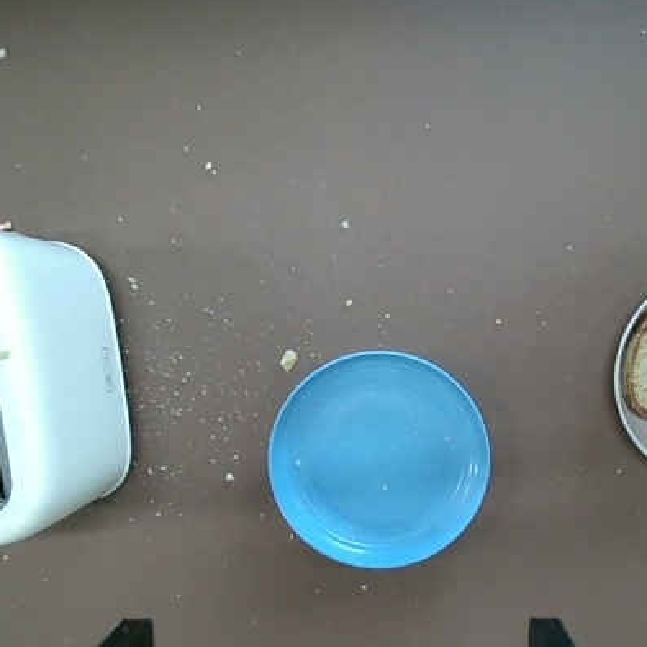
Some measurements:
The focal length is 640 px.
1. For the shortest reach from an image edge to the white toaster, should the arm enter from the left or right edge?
left
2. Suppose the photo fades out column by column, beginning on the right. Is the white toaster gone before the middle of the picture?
no
